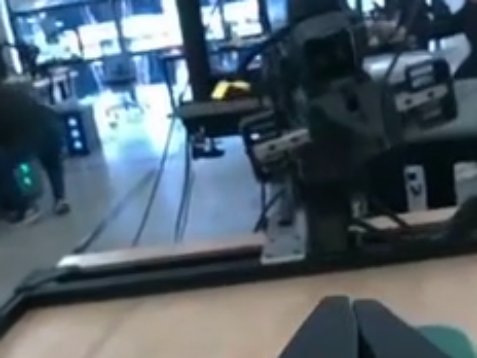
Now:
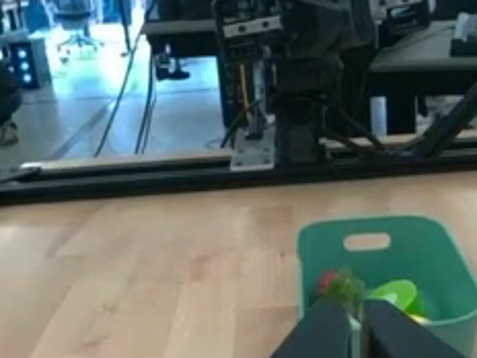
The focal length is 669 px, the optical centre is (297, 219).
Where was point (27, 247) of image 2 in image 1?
[64, 355]
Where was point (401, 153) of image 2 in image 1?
[433, 236]
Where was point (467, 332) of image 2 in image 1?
out of view
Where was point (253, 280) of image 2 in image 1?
out of view
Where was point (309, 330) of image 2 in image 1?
on the gripper
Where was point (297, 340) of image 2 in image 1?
on the gripper
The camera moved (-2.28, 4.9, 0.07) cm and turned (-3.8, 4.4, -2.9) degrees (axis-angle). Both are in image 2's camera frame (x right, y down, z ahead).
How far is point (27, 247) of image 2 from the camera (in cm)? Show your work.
Match in image 1: (64, 355)
Lens distortion: small
Without the rotation = (64, 355) rotated by (3.8, -4.4, 2.9) degrees = (2, 299)
Parallax in y = 299 - 247 = 52 px
Pixels from centre = 299 - 219 = 80 px
Depth = (focal length · move down - pixels from centre · move ahead) / parallax = (669 · 4.9 - 80 · 0.07) / 52 = (3278.1 - 5.6) / 52 = 3272.5 / 52 = 62.9 cm
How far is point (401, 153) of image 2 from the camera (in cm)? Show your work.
Match in image 1: (433, 236)
Lens distortion: small
Without the rotation = (433, 236) rotated by (3.8, -4.4, 2.9) degrees = (380, 197)
Parallax in y = 197 - 153 = 44 px
Pixels from centre = 197 - 219 = -22 px
Depth = (focal length · move down - pixels from centre · move ahead) / parallax = (669 · 4.9 - (-22) · 0.07) / 44 = (3278.1 - (-1.54)) / 44 = 3279.64 / 44 = 74.5 cm
